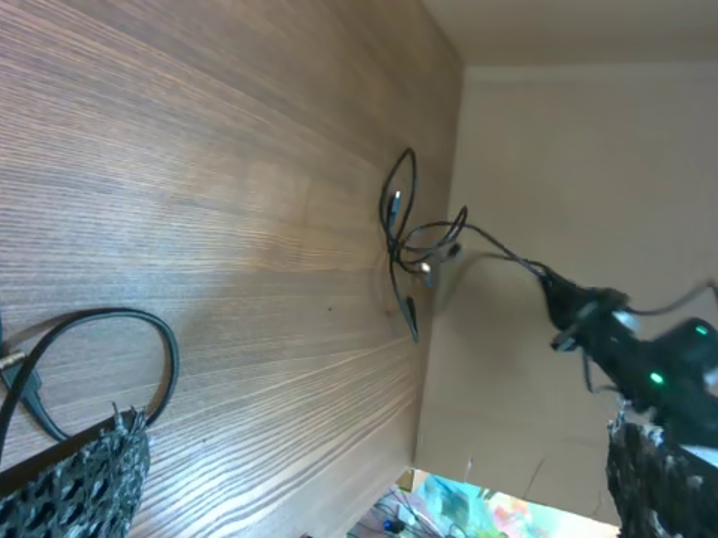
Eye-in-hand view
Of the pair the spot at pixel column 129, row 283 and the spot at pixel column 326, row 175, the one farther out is the spot at pixel column 326, row 175.
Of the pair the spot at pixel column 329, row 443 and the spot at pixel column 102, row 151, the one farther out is the spot at pixel column 329, row 443.
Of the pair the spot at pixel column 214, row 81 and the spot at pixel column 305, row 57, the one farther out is the spot at pixel column 305, row 57.
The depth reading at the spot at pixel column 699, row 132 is 73.3 cm.
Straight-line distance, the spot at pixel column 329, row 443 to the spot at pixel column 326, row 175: 34.1 cm.
